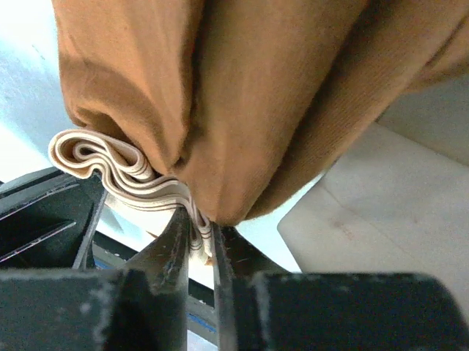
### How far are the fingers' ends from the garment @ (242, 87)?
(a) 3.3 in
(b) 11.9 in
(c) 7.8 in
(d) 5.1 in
(a)

